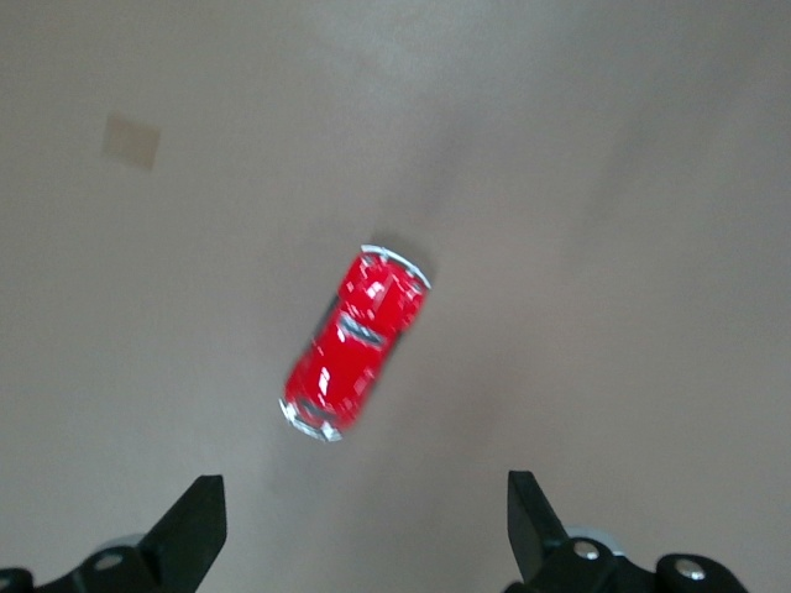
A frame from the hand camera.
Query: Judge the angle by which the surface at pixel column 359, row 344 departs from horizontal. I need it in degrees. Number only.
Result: 4
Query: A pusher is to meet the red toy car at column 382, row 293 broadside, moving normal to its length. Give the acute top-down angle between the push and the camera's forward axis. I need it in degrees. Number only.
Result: 61
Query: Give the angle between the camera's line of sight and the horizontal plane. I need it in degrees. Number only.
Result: 80
